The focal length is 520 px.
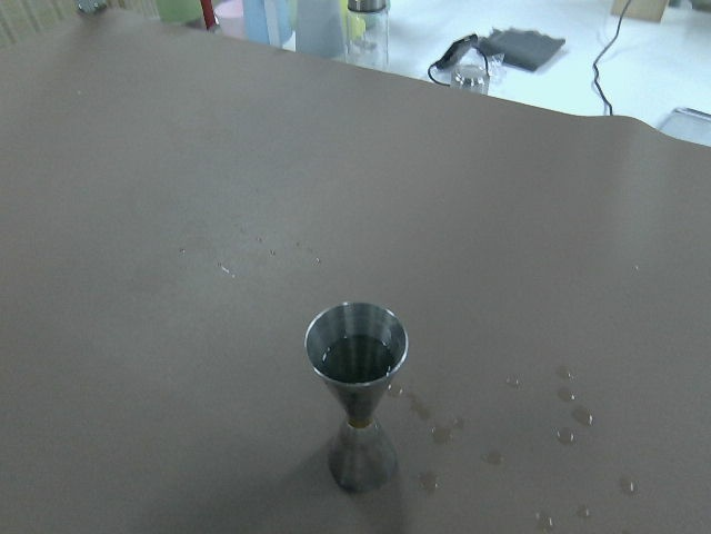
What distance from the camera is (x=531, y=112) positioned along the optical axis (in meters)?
0.585

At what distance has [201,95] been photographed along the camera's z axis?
2.120 feet

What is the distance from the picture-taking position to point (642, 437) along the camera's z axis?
1.042 ft

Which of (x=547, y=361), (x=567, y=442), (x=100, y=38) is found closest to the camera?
(x=567, y=442)

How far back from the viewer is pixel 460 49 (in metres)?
0.837

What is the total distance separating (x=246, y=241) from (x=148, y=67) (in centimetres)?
40.4

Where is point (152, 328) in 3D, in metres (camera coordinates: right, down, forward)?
(-0.154, 0.044, 0.391)

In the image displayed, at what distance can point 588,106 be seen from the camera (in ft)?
2.581

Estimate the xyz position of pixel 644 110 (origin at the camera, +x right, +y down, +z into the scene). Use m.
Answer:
(0.433, -0.239, 0.773)

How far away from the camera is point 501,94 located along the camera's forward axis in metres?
0.823

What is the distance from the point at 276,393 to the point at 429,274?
0.156 metres

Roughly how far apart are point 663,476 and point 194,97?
2.006 ft

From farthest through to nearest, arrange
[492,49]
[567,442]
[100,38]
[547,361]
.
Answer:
[492,49] → [100,38] → [547,361] → [567,442]

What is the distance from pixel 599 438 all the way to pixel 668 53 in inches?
33.30

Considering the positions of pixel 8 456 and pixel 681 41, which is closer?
pixel 8 456

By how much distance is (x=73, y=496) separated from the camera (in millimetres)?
306

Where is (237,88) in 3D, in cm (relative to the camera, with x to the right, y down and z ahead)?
(-15.1, -23.0, 65.4)

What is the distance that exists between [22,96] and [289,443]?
616mm

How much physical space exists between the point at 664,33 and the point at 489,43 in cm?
34.7

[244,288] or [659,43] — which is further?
[659,43]

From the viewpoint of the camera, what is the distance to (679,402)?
1.090 ft

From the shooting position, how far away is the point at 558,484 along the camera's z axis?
30.0 cm

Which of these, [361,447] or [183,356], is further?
[183,356]
